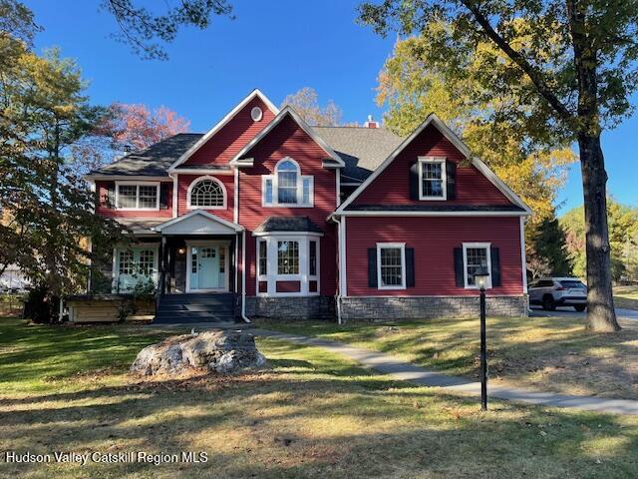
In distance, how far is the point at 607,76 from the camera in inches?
483

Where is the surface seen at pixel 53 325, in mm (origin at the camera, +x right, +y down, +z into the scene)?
(-9773, 3172, 17406)

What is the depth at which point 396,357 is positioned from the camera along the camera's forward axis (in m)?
10.5

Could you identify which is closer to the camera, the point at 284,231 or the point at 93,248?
the point at 93,248

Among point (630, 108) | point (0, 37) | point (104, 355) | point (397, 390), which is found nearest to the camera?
point (397, 390)

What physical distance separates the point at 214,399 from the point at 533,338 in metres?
8.00

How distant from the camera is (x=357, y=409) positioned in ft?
19.9

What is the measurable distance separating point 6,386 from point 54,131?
25980mm

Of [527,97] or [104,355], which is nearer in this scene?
[104,355]

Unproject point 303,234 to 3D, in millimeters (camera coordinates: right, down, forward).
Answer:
(-588, -209, 18000)

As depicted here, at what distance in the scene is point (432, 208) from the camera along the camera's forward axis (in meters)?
17.8

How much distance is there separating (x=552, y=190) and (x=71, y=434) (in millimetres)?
30028

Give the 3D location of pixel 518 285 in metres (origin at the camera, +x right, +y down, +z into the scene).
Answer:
(7.55, 1.75, 17.88)

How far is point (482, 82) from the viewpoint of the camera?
46.1 ft

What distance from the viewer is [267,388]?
7.13m

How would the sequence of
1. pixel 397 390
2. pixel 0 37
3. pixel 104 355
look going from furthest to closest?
1. pixel 0 37
2. pixel 104 355
3. pixel 397 390

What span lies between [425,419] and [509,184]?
2538 centimetres

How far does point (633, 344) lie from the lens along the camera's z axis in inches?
396

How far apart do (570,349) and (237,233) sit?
1215 centimetres

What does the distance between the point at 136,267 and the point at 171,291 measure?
6.07ft

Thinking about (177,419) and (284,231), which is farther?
(284,231)

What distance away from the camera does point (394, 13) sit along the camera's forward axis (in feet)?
46.1

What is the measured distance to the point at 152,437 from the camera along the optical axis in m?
5.14
